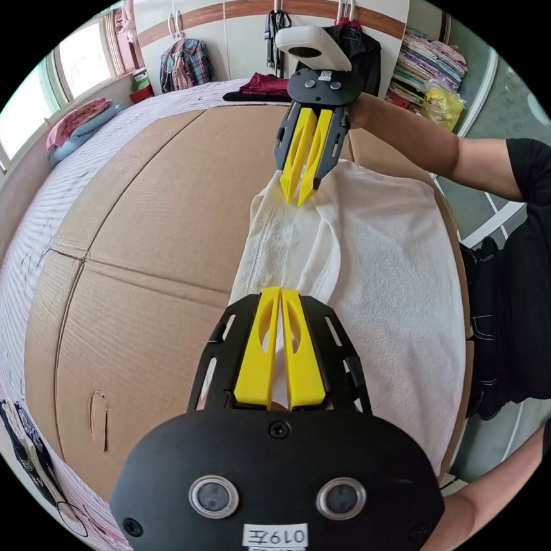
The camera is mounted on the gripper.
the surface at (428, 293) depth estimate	279 mm
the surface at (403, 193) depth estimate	374 mm
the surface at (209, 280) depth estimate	287 mm
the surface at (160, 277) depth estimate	289 mm
